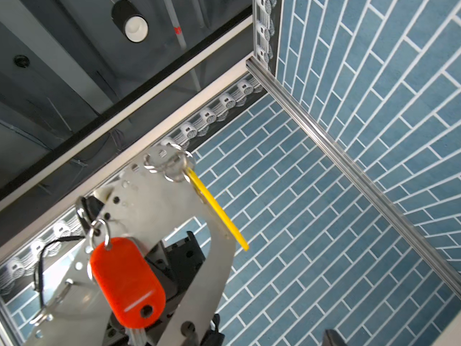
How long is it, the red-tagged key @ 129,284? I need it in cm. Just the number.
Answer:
4.5
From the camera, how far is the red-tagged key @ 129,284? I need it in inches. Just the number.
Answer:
5.0
